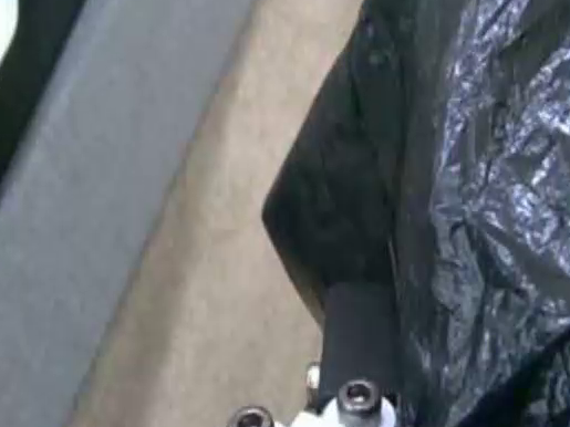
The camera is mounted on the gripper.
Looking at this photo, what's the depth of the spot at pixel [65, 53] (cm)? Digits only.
45.1

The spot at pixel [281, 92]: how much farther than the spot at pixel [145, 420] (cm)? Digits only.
12.6

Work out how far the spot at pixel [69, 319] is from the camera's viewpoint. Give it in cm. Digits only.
50.0

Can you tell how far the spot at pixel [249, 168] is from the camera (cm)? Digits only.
60.6

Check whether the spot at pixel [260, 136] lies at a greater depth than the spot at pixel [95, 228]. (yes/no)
Yes.

